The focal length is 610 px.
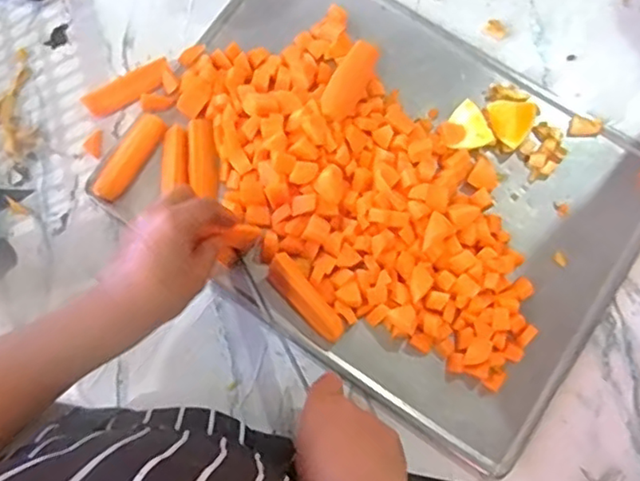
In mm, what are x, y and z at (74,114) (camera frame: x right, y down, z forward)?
(-239, -122, 592)

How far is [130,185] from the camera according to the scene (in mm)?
563

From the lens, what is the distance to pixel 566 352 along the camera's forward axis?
0.531 m

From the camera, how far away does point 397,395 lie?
52.6 centimetres

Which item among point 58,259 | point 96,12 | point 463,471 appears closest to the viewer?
point 463,471

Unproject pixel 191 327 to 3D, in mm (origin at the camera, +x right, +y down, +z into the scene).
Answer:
(-114, 78, 542)

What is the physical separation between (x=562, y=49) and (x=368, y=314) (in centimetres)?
32.7

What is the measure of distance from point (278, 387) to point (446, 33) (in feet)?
1.254

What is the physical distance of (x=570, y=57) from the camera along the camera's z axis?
59.4cm

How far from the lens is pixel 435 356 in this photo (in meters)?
0.525

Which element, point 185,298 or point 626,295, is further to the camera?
point 626,295

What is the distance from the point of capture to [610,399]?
520mm

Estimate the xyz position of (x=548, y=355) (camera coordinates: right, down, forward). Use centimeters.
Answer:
(19.9, 10.0, 53.1)

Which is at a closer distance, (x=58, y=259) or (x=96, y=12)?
(x=58, y=259)

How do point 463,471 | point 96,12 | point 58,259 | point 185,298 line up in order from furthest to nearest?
point 96,12
point 58,259
point 463,471
point 185,298

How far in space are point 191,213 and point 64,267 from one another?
7.20 inches

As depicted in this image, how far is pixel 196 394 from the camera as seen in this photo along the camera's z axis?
53.1 centimetres

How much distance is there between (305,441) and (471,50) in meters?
0.409

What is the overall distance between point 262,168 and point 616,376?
359mm

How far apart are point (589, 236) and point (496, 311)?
11.7 centimetres

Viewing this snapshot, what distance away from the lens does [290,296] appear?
53.9 cm

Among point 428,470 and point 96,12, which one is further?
point 96,12

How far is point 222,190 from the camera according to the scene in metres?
0.562
